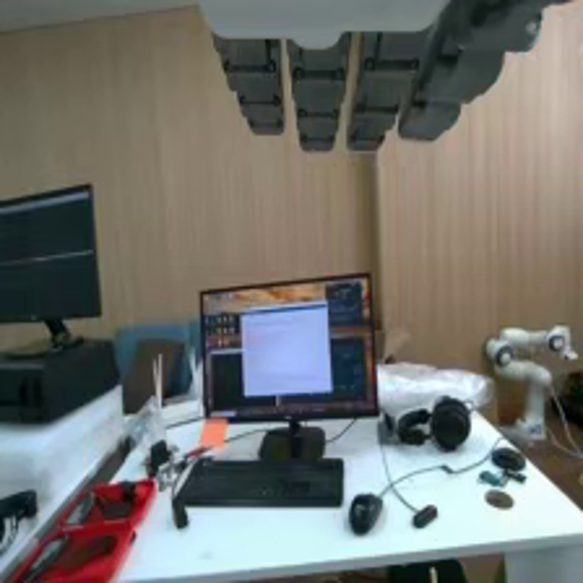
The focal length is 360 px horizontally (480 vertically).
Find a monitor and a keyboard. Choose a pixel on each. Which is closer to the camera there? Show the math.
Monitor: at (292, 352), depth ≈ 109.8 cm
Keyboard: at (295, 482), depth ≈ 93.9 cm
Compare the depths: 93.9 < 109.8
Closer: keyboard
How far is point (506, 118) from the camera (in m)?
2.586
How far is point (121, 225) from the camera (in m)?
2.840
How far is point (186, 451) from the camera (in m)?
1.175
